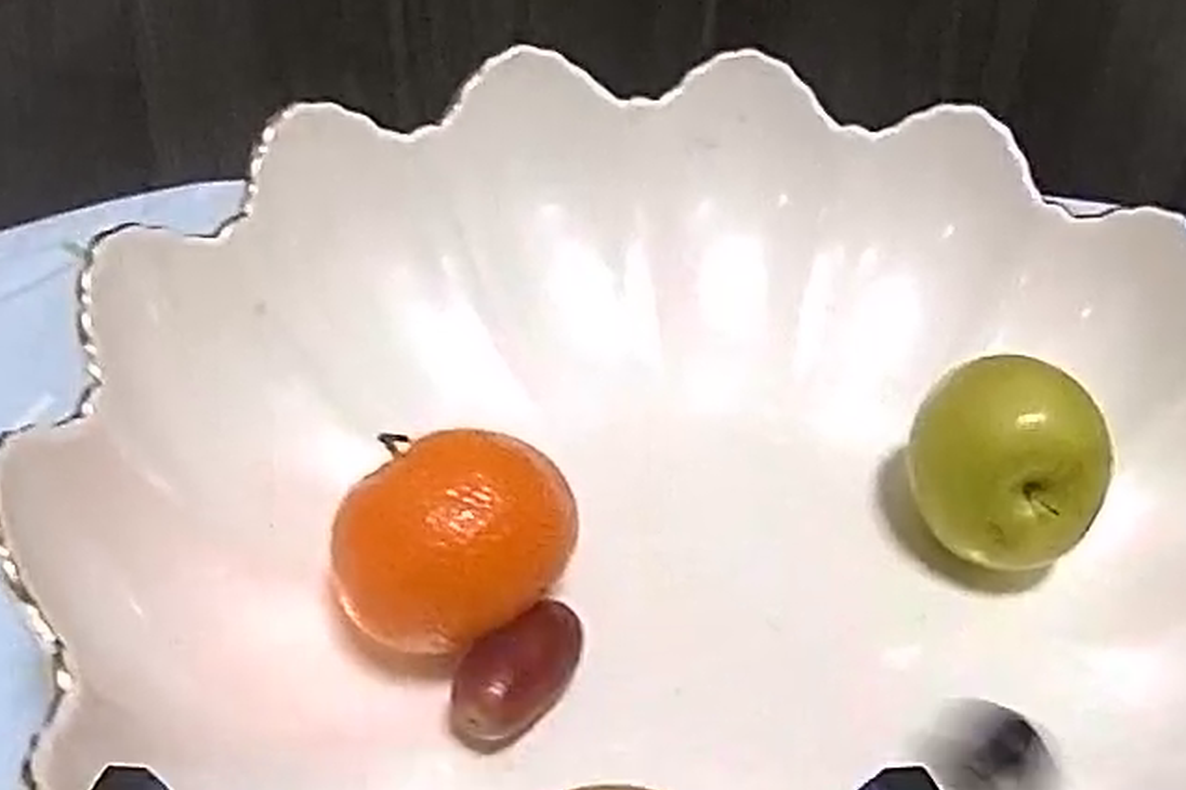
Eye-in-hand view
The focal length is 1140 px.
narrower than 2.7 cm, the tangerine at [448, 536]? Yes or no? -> no
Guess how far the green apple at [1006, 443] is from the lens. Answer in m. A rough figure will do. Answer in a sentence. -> The green apple at [1006, 443] is at a depth of 0.23 m.
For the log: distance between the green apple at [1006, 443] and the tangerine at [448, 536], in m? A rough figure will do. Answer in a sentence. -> distance from the green apple at [1006, 443] to the tangerine at [448, 536] is roughly 0.12 m
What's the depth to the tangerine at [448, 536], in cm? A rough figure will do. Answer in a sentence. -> The distance between the lens and the tangerine at [448, 536] is 20 cm.
